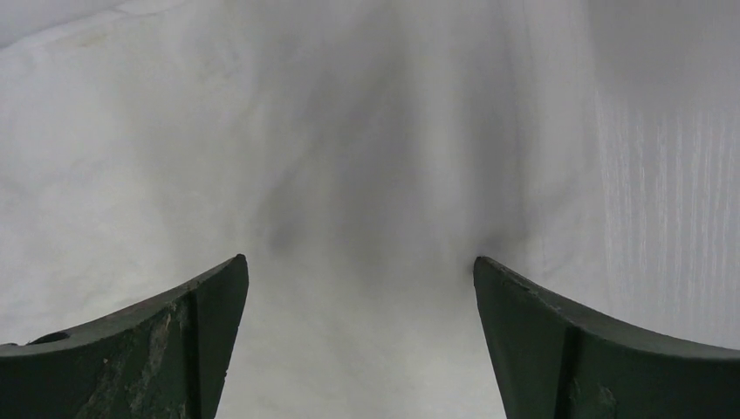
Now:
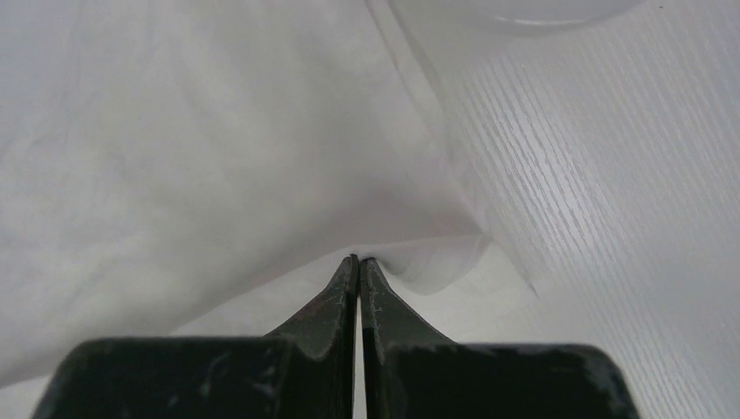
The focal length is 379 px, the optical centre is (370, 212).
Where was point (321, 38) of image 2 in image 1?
[529, 20]
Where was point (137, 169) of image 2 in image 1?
[190, 109]
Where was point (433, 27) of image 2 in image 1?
[694, 61]
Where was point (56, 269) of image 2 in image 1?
[35, 199]
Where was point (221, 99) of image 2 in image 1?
[348, 53]
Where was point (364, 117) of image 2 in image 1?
[539, 148]
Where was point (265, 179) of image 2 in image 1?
[369, 182]
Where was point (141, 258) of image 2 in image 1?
[159, 224]
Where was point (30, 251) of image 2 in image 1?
[2, 165]
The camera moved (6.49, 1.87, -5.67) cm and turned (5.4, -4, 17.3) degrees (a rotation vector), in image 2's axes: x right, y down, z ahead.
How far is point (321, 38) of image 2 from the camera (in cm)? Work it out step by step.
In image 1: (529, 20)
Lens distortion: small
Without the rotation = (529, 20) rotated by (-5.4, 4, -17.3) degrees = (494, 17)
Disparity in x = 494 - 321 = 173 px
Pixels from centre = 494 - 370 = 124 px
Depth = (focal length · move right - pixels from centre · move ahead) / disparity = (379 · 6.49 - 124 · (-5.67)) / 173 = (2459.71 - (-703.08)) / 173 = 3162.79 / 173 = 18.3 cm
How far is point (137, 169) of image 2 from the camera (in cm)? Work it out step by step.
In image 1: (190, 109)
Lens distortion: small
Without the rotation = (190, 109) rotated by (-5.4, 4, -17.3) degrees = (207, 200)
Disparity in x = 207 - 137 = 70 px
Pixels from centre = 207 - 370 = -163 px
Depth = (focal length · move right - pixels from centre · move ahead) / disparity = (379 · 6.49 - (-163) · (-5.67)) / 70 = (2459.71 - 924.21) / 70 = 1535.5 / 70 = 21.9 cm
